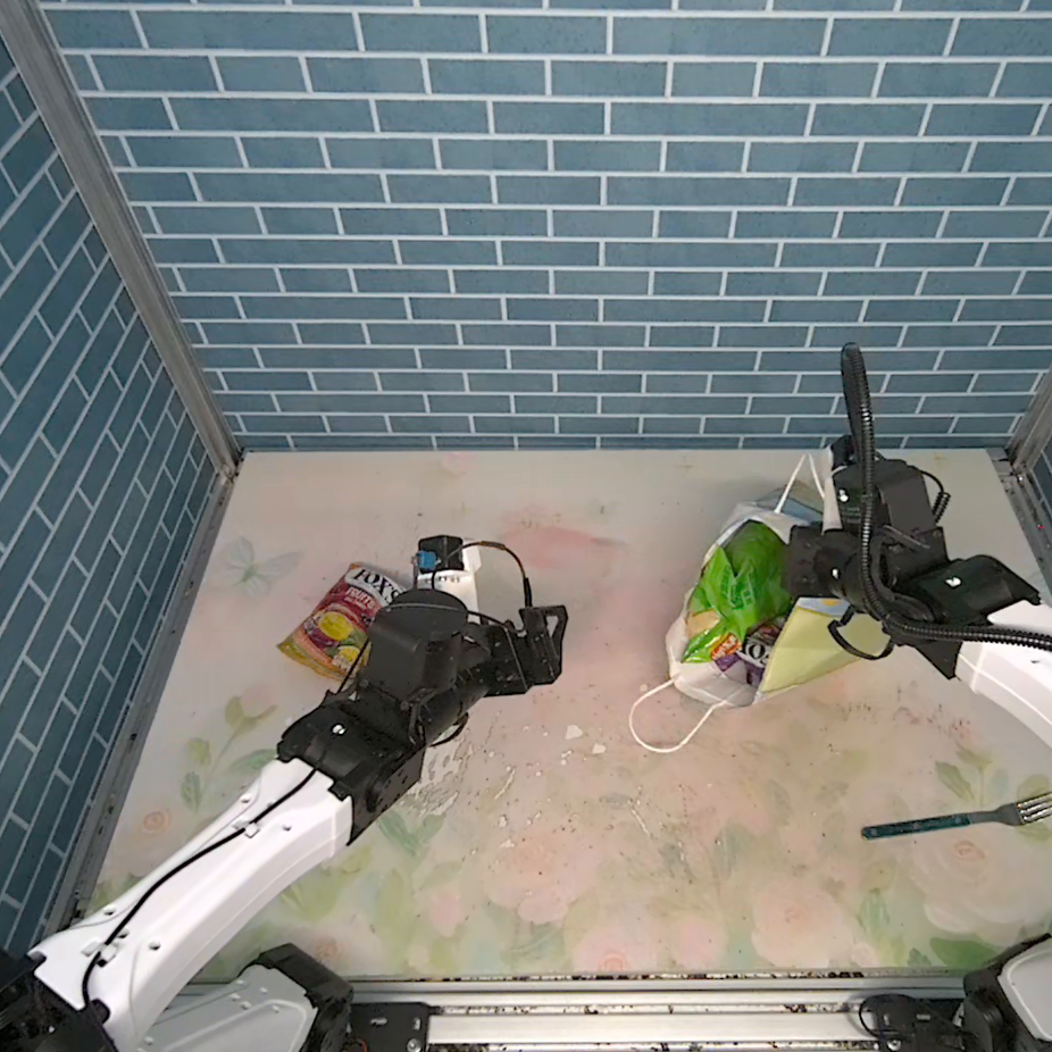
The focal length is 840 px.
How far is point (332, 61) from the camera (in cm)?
86.4
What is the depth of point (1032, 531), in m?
1.202
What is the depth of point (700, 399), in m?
1.212
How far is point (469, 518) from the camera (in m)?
1.177
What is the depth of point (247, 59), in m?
0.864
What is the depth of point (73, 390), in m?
0.927
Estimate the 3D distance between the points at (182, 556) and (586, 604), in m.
0.584
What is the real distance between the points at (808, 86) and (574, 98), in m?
0.248
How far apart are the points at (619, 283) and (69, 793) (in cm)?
86.4
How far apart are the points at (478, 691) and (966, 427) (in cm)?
90.8
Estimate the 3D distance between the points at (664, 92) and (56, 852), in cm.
103.2
